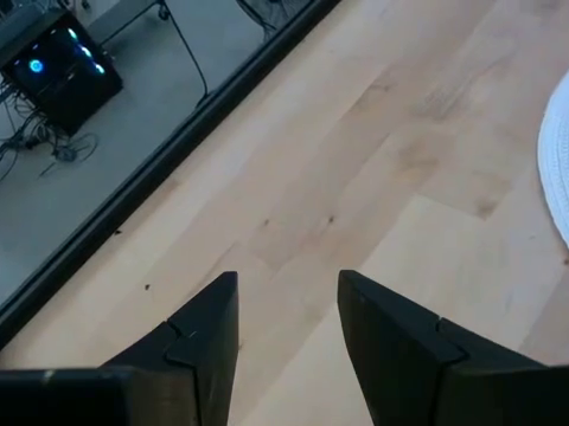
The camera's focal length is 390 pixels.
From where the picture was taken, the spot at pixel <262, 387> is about 0.227 m away.
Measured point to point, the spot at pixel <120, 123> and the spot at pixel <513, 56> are 1.988 m apart.
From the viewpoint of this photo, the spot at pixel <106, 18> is 2.571 m away.
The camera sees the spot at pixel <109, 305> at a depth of 0.290 m.
